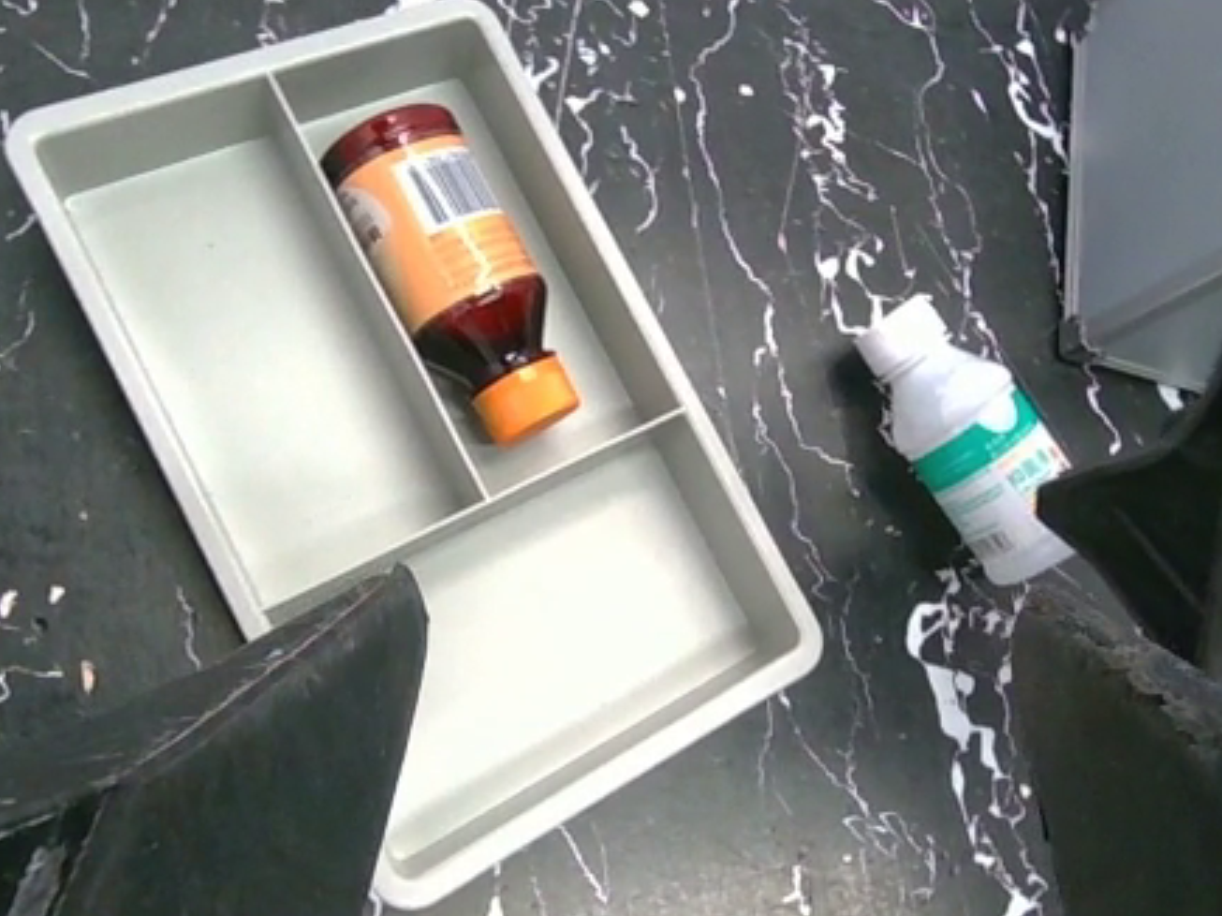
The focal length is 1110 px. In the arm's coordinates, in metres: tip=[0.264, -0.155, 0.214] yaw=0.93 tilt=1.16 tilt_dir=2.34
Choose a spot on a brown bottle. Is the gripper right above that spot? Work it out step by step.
Brown bottle: at (459, 276)
Spot straight below the gripper: (484, 687)
Offset right in the image ≈ -0.021 m
Offset up in the image ≈ 0.110 m
Image right, in the arm's axes = (cos(yaw), sin(yaw)) = (cos(0.93), sin(0.93)) = (0.598, 0.802)
Image up, in the arm's axes = (-sin(yaw), cos(yaw)) = (-0.802, 0.598)
Move = offset right · image right + offset up · image up = -0.021 · (0.598, 0.802) + 0.110 · (-0.802, 0.598) = (-0.101, 0.049) m
Target = tip + move = (0.264, -0.155) + (-0.101, 0.049) = (0.163, -0.106) m
Distance to move = √((-0.101)² + 0.049²) = 0.112 m
Lined up (within 0.02 m)? 0.112 ≥ 0.02, so no
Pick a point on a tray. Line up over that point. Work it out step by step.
Tray: at (616, 605)
Spot straight below the gripper: (484, 687)
Offset right in the image ≈ 0.039 m
Offset up in the image ≈ 0.026 m
Image right, in the arm's axes = (cos(yaw), sin(yaw)) = (cos(0.93), sin(0.93)) = (0.598, 0.802)
Image up, in the arm's axes = (-sin(yaw), cos(yaw)) = (-0.802, 0.598)
Move = offset right · image right + offset up · image up = 0.039 · (0.598, 0.802) + 0.026 · (-0.802, 0.598) = (0.002, 0.047) m
Target = tip + move = (0.264, -0.155) + (0.002, 0.047) = (0.266, -0.108) m
Distance to move = √(0.002² + 0.047²) = 0.047 m
Lined up before the move (within 0.02 m)? 0.047 ≥ 0.02, so no
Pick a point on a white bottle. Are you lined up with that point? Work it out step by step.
White bottle: at (964, 428)
Spot straight below the gripper: (484, 687)
Offset right in the image ≈ 0.143 m
Offset up in the image ≈ 0.084 m
Image right, in the arm's axes = (cos(yaw), sin(yaw)) = (cos(0.93), sin(0.93)) = (0.598, 0.802)
Image up, in the arm's axes = (-sin(yaw), cos(yaw)) = (-0.802, 0.598)
Move = offset right · image right + offset up · image up = 0.143 · (0.598, 0.802) + 0.084 · (-0.802, 0.598) = (0.018, 0.165) m
Target = tip + move = (0.264, -0.155) + (0.018, 0.165) = (0.282, 0.010) m
Distance to move = √(0.018² + 0.165²) = 0.166 m
Lined up (within 0.02 m)? 0.166 ≥ 0.02, so no
